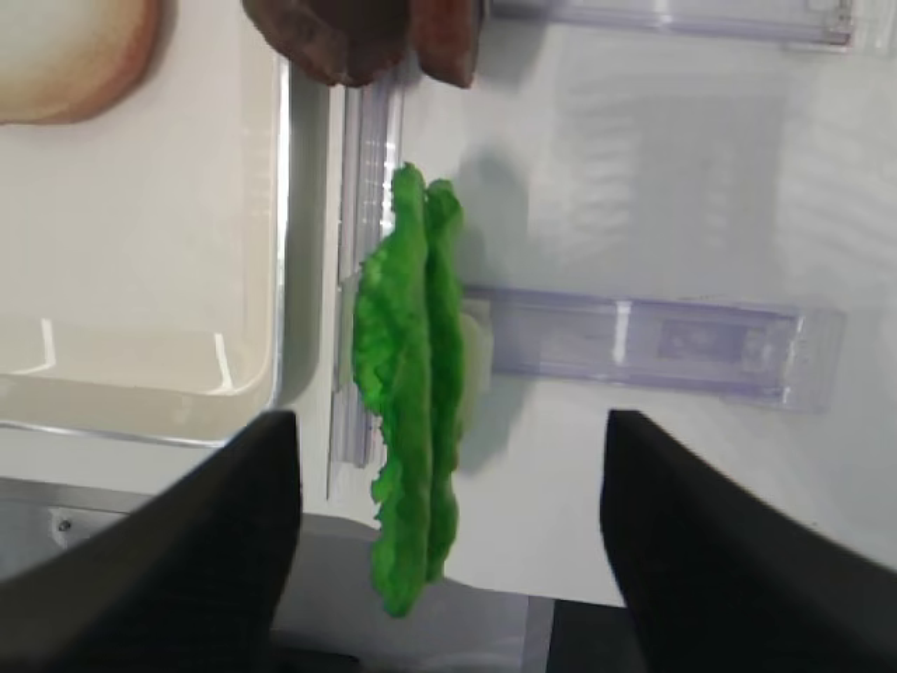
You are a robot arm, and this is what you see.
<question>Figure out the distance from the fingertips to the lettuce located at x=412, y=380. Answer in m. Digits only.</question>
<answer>0.026</answer>
